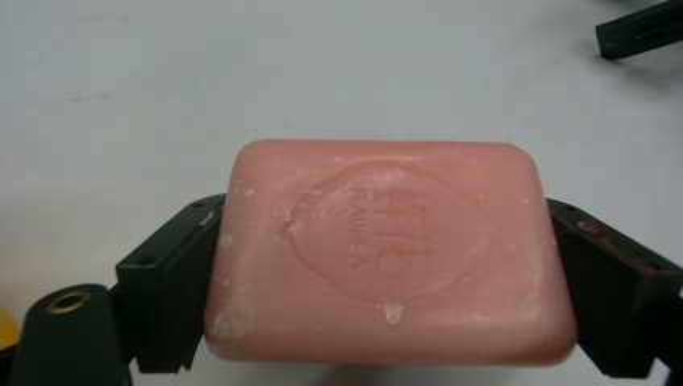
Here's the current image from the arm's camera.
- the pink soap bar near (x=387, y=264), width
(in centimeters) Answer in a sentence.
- The width of the pink soap bar near (x=387, y=264) is 4.8 cm.
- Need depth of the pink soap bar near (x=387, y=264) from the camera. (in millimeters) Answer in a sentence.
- In camera coordinates, the pink soap bar near (x=387, y=264) has a depth of 70 mm.
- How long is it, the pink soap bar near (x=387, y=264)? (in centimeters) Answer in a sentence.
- The span of the pink soap bar near (x=387, y=264) along its longest direction is 7.2 cm.
